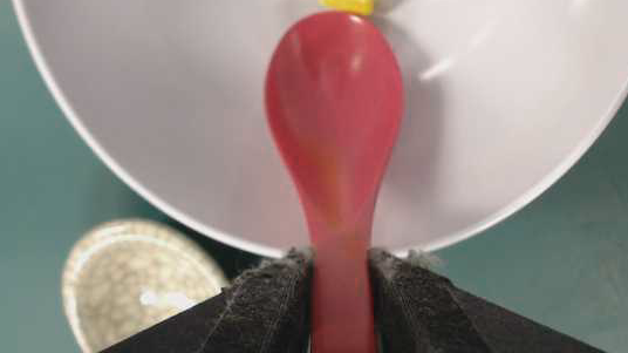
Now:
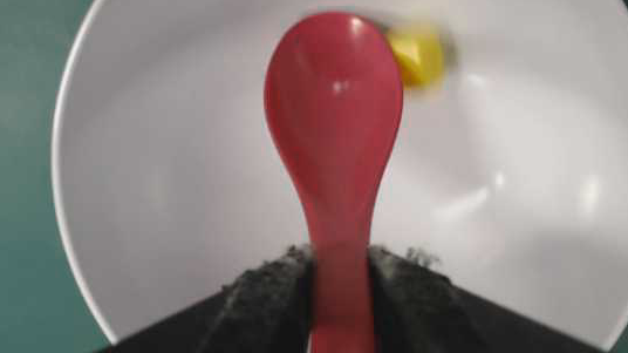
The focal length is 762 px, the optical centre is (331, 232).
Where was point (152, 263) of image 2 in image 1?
[115, 42]
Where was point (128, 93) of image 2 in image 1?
out of view
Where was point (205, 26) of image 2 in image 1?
out of view
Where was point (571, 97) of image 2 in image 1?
out of view
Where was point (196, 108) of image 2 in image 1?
out of view
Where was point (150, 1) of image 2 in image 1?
out of view
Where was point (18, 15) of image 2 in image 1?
out of view
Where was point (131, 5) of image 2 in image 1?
out of view
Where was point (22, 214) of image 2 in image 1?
out of view
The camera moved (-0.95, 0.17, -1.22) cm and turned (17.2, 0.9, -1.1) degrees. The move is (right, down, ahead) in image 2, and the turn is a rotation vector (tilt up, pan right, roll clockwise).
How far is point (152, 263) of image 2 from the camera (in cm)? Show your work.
Same point in image 1: (115, 42)
Lens distortion: small
Corrected for the turn = (115, 42) rotated by (-17.2, -0.9, 1.1) degrees = (110, 270)
Disparity in x = 110 - 152 = -42 px
Pixels from centre = 110 - 331 = -221 px
Depth = (focal length · move right - pixels from centre · move ahead) / disparity = (762 · (-0.95) - (-221) · (-1.22)) / (-42) = (-723.9 - 269.62) / (-42) = -993.52 / (-42) = 23.7 cm
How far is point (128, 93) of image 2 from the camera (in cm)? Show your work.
Same point in image 1: out of view, so can't triangulate
Depth by eye ≈ 22.4 cm
